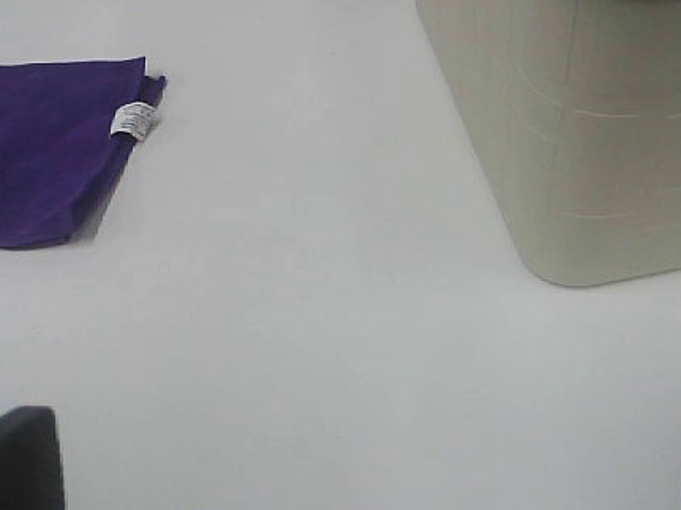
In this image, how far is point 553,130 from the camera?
1.131 ft

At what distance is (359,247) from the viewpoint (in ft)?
1.518

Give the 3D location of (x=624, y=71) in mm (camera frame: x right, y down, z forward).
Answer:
(110, -71, 304)

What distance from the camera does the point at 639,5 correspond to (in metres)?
0.278

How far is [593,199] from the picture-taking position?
1.201 ft

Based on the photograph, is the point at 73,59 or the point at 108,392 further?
the point at 73,59

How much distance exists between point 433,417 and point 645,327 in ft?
0.411

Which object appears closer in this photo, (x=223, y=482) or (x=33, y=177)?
(x=223, y=482)

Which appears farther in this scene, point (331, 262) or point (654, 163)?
point (331, 262)

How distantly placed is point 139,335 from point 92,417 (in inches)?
2.01

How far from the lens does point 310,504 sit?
365mm

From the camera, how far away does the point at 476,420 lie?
1.266 feet

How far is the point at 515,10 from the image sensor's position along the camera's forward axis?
0.335m

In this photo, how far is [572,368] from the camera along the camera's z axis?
0.401m

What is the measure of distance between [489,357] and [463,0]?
19.4 centimetres

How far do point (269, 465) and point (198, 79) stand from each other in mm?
307

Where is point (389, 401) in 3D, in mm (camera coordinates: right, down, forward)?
(25, 74, 396)

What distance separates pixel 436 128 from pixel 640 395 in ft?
0.733

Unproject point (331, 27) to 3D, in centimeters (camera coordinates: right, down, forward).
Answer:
(-0.7, -17.4, 60.6)

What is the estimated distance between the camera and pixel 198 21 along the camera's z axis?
24.46 inches

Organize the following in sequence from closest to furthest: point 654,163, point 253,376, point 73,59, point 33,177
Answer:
1. point 654,163
2. point 253,376
3. point 33,177
4. point 73,59

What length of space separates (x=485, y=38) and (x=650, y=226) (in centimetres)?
12.6

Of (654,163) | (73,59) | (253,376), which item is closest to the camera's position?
(654,163)
